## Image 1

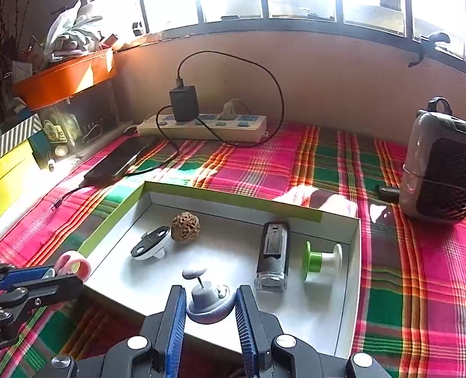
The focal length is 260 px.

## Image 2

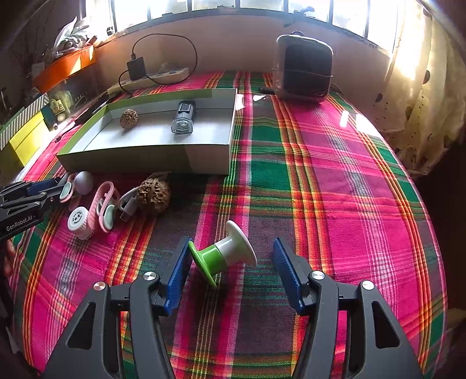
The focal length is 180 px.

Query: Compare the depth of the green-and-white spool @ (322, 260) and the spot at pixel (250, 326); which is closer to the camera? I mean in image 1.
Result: the spot at pixel (250, 326)
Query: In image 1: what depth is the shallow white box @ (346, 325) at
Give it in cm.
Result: 15.2 cm
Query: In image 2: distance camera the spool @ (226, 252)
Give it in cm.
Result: 10.3 cm
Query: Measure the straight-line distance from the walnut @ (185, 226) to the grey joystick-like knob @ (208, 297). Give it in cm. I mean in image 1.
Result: 13.6 cm
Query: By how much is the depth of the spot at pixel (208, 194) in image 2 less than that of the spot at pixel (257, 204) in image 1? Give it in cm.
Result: 9.6 cm
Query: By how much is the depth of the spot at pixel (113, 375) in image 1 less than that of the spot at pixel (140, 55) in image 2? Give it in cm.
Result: 34.6 cm
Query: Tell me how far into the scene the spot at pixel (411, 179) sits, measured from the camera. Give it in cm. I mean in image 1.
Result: 24.0 cm
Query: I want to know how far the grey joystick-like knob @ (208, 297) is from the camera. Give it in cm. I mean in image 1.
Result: 10.6 cm
